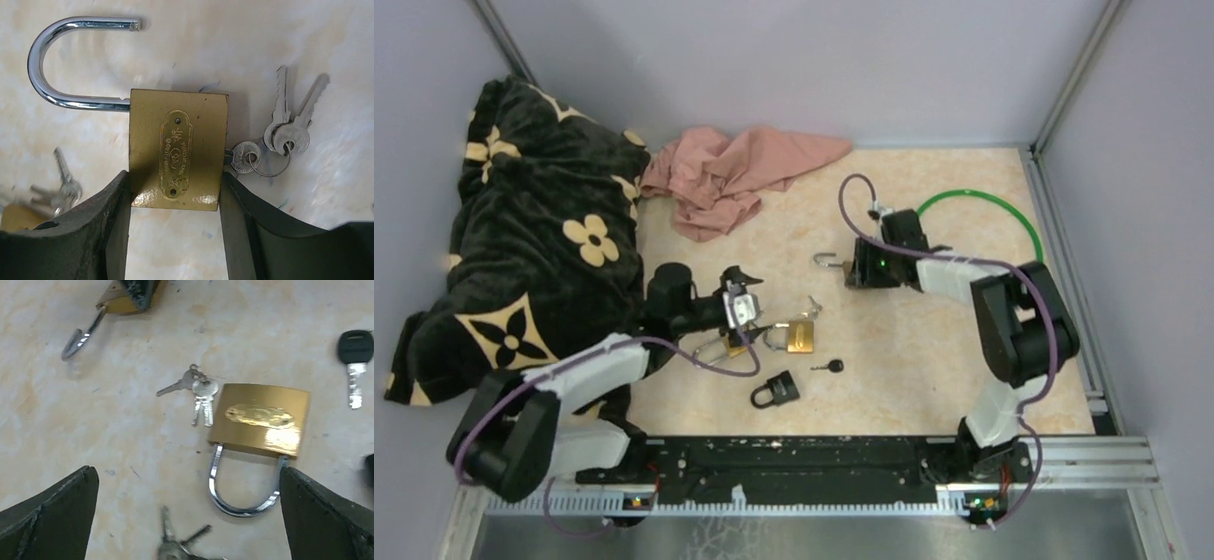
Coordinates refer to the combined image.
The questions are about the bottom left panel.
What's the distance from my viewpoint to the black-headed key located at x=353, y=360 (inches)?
10.0
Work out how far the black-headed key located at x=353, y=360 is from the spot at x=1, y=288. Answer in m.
0.482
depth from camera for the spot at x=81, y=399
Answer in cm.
34.7
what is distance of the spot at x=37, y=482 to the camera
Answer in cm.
32.5
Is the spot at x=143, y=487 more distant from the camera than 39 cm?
nope
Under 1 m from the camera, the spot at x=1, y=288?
yep
